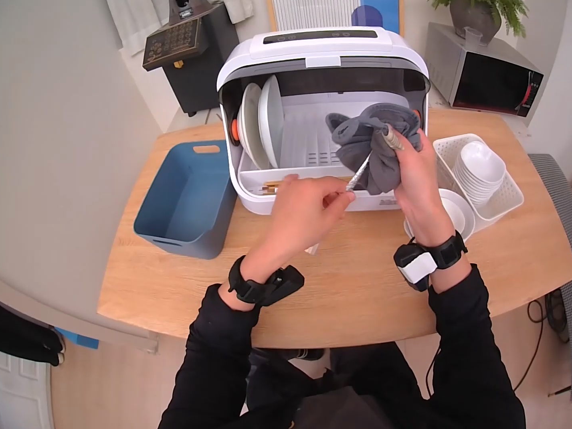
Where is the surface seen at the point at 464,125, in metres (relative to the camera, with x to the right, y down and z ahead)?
(0.539, -0.262, 0.566)

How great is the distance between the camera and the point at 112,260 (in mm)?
513

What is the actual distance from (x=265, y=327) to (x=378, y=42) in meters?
0.496

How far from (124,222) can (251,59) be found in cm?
52.0

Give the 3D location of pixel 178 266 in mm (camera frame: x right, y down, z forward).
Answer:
(-225, 109, 472)

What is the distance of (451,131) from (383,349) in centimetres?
64.0

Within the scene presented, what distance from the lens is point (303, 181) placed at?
270 mm

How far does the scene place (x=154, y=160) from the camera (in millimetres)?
675

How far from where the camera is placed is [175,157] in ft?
1.715

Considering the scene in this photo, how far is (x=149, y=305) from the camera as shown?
43.2cm

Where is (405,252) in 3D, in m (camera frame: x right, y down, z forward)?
(0.148, 0.048, 0.278)

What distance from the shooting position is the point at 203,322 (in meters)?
0.309

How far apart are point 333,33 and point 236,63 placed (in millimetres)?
163

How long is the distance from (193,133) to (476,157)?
0.777m

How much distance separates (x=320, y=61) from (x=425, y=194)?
0.739ft

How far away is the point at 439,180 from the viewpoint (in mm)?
423

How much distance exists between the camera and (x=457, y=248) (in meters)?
0.251

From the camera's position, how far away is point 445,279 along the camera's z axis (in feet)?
0.913
